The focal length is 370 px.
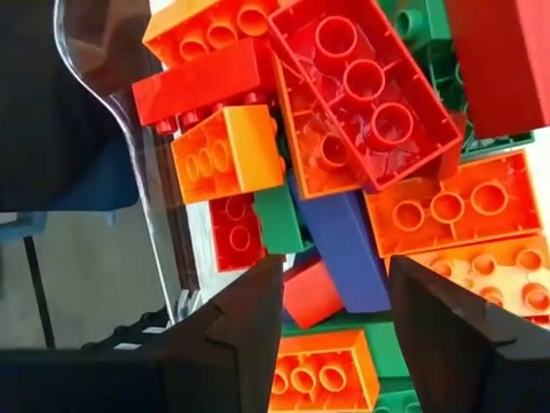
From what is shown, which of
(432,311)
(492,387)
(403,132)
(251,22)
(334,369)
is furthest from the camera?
(334,369)

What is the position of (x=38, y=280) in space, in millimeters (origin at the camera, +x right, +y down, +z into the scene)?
(-1077, 338, 1776)

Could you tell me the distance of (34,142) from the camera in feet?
2.079

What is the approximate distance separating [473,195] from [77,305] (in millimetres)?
1875

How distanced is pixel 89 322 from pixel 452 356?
73.69 inches

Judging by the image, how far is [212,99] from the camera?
151 millimetres

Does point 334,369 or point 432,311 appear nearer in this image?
point 432,311

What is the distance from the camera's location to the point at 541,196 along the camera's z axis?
0.171 meters

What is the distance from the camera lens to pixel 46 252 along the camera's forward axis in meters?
1.729

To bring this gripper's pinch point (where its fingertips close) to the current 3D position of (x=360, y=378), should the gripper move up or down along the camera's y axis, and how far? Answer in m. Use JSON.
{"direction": "down", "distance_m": 0.060}

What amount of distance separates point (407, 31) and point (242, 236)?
116mm

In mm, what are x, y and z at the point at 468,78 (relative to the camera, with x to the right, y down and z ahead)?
(61, -40, 112)

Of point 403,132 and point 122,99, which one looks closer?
point 403,132

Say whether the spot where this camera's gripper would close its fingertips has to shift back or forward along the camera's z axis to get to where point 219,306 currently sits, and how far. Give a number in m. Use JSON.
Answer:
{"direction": "back", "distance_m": 0.036}

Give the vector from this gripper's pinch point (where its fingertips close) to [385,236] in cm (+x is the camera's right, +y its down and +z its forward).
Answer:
(2.6, -0.7, 4.0)

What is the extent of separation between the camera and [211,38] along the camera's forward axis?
0.521 feet

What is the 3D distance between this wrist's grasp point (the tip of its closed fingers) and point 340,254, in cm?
5.6

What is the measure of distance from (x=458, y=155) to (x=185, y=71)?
0.112 metres

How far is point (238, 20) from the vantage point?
152 mm

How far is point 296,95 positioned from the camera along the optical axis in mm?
135

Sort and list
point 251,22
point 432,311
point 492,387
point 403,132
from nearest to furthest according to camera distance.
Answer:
point 492,387
point 432,311
point 403,132
point 251,22

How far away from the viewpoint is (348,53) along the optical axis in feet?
0.389

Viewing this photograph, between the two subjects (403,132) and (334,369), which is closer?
(403,132)

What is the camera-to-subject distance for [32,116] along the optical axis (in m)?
0.610

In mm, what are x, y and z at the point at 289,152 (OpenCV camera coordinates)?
(6, -21, 145)

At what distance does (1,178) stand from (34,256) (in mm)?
1278

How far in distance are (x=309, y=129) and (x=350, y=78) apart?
0.077ft
